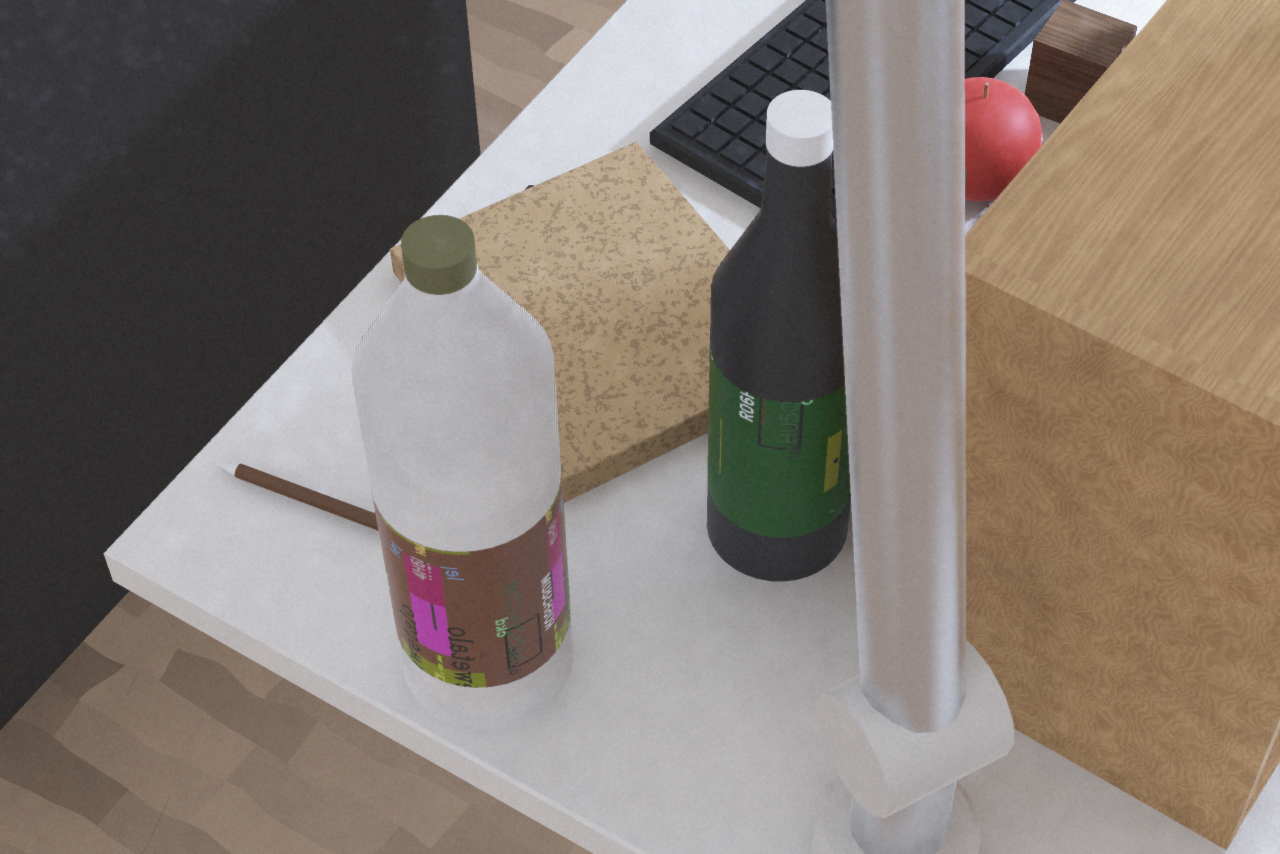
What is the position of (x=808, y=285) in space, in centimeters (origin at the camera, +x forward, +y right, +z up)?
(102.0, 7.7, 6.4)

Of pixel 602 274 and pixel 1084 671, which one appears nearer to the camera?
pixel 1084 671

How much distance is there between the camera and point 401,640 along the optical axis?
3.626 feet

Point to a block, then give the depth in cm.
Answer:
[1072,57], 134.9 cm

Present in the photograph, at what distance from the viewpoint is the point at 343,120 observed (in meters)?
1.931

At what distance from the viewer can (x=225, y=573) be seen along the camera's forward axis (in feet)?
3.901

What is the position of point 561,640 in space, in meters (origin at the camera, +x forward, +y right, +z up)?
(1.110, -0.039, -0.106)

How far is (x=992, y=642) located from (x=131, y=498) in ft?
3.302

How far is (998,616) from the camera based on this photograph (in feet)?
3.496

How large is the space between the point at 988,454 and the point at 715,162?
422 millimetres

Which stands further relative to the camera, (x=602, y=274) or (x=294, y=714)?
(x=294, y=714)

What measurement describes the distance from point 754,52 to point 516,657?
0.499 m

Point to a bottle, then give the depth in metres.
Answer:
[467,485], 0.968 metres

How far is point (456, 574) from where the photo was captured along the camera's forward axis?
3.348 ft

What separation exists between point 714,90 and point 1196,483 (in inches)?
22.04

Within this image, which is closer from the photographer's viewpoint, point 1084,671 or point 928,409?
point 928,409

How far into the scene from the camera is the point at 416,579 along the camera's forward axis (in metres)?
1.035

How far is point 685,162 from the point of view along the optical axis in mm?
1370

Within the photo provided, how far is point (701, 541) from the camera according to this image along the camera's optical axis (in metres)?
1.198
